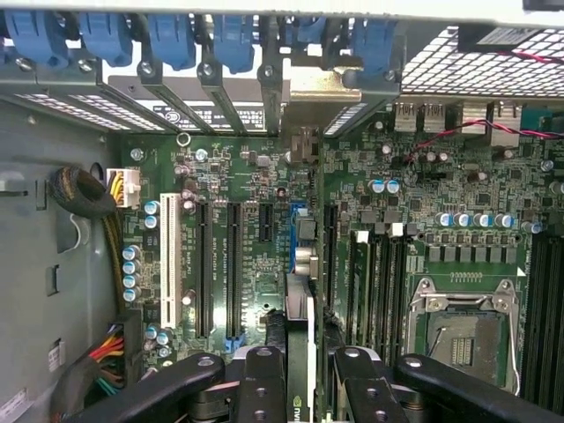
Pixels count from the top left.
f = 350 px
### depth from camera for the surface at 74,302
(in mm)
Approximately 188 mm.

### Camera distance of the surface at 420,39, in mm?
Approximately 120 mm.

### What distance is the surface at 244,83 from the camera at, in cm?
Approximately 12.1 cm.

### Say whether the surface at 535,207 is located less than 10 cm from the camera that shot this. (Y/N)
N.

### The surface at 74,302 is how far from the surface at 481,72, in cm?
Approximately 23.4 cm.

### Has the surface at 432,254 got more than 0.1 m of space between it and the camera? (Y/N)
Y.

